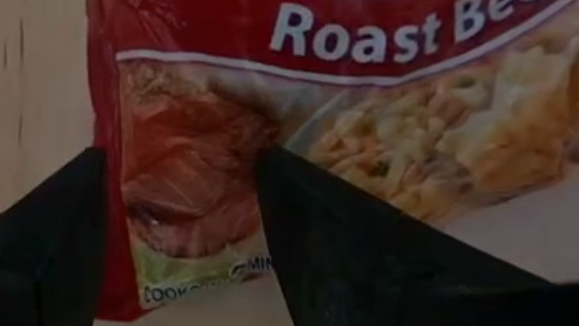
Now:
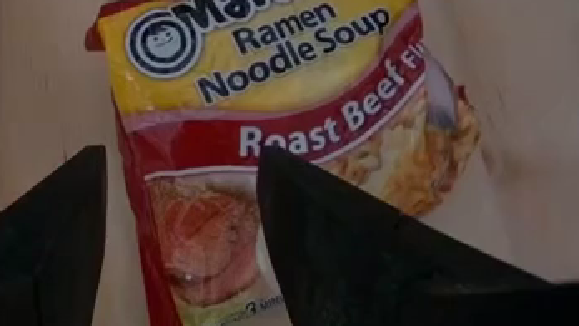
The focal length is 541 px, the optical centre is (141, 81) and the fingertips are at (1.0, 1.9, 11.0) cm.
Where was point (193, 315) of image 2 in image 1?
[155, 263]
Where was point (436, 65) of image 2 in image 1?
out of view
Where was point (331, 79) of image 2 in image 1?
out of view
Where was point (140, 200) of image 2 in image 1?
[105, 88]
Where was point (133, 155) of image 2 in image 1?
[105, 20]
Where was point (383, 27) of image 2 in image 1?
out of view
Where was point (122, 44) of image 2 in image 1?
out of view
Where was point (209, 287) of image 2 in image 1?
[186, 232]
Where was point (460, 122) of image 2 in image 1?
out of view
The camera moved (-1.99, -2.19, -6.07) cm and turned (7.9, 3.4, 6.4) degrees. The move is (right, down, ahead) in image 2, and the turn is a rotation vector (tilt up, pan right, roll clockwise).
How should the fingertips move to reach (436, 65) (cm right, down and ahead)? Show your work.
Same point in image 1: out of view, so can't triangulate
Estimated depth ≈ 18.3 cm
Right of the camera = (x - centre x) · depth / focal length = (436 - 141) · 18.3 / 541 = 10.0 cm
Down from the camera = (y - centre y) · depth / focal length = (65 - 81) · 18.3 / 541 = -0.5 cm
From the fingertips = (right, down, depth) - fingertips = (10.0, -0.5, 18.3) - (1.0, 1.9, 11.0) = (9.0, -2.4, 7.3) cm
If I closed now, would that point be between the fingertips? no
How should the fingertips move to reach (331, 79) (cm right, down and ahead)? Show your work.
Same point in image 1: out of view, so can't triangulate
Estimated depth ≈ 17.2 cm
Right of the camera = (x - centre x) · depth / focal length = (331 - 141) · 17.2 / 541 = 6.0 cm
Down from the camera = (y - centre y) · depth / focal length = (79 - 81) · 17.2 / 541 = -0.1 cm
From the fingertips = (right, down, depth) - fingertips = (6.0, -0.1, 17.2) - (1.0, 1.9, 11.0) = (5.0, -2.0, 6.2) cm
If I closed now, would that point be between the fingertips? no
